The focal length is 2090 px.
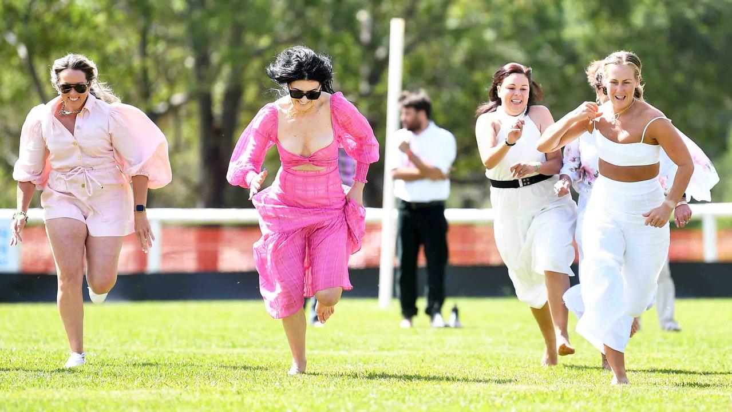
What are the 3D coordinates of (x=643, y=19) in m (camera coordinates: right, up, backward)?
(7.46, 5.02, -56.16)

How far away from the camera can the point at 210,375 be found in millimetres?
13070

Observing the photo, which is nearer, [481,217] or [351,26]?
[481,217]

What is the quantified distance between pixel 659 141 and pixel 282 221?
2.48 metres

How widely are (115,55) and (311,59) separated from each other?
46.0m

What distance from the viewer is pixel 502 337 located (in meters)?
19.2

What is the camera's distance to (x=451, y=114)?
57875mm

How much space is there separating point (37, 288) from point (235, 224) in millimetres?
25984

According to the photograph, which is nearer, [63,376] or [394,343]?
[63,376]

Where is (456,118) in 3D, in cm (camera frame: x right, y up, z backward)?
(256, 246, -5884)

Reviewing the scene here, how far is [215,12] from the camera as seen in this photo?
5119 cm

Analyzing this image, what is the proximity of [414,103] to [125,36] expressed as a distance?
39.0 metres

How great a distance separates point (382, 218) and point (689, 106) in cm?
3212

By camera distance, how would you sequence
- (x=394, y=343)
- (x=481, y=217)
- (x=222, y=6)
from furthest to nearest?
(x=222, y=6), (x=481, y=217), (x=394, y=343)

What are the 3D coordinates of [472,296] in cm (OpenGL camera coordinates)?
(150, -128, -2941)

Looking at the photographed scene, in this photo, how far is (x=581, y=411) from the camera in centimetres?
1020

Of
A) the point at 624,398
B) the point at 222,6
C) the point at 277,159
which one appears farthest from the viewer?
the point at 277,159

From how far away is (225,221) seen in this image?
30812mm

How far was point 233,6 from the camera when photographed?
51719mm

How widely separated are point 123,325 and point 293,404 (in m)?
11.3

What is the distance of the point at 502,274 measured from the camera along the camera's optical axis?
29562 millimetres

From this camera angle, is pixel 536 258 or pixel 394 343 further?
pixel 394 343

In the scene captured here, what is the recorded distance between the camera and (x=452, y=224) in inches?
1318
